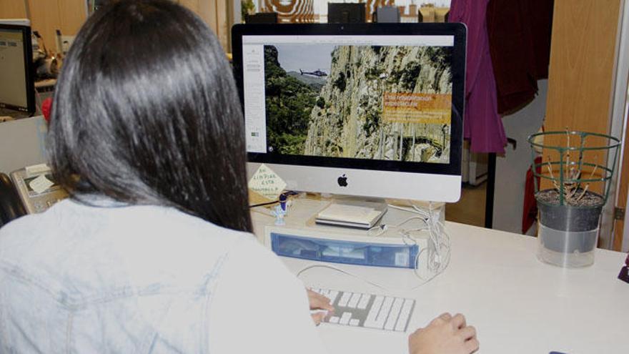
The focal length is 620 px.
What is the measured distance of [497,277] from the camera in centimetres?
138

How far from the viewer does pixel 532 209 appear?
3000 mm

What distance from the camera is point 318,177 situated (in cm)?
156

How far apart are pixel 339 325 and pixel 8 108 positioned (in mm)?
2164

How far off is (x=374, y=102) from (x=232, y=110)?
2.48ft

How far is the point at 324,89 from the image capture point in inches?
59.2

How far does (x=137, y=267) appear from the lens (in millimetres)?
676

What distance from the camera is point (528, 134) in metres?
3.11

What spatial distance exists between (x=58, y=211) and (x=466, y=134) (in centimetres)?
247

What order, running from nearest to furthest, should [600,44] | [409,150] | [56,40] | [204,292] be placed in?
[204,292] < [409,150] < [600,44] < [56,40]

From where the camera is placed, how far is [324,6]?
5.68 metres

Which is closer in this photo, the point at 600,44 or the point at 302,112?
the point at 302,112

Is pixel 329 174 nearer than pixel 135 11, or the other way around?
pixel 135 11

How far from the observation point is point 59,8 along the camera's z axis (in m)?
5.34

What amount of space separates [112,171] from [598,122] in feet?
7.29

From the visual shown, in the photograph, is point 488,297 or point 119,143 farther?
point 488,297

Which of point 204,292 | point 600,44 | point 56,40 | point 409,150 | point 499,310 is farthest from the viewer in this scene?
point 56,40

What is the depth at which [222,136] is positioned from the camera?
75 cm

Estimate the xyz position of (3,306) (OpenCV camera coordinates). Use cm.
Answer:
(-38, 16, 75)

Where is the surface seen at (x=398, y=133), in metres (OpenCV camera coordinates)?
(0.20, -0.10, 1.46)

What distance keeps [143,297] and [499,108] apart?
251cm

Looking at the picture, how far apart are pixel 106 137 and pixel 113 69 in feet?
0.25

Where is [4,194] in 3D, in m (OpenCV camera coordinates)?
(-0.69, 0.04, 1.38)
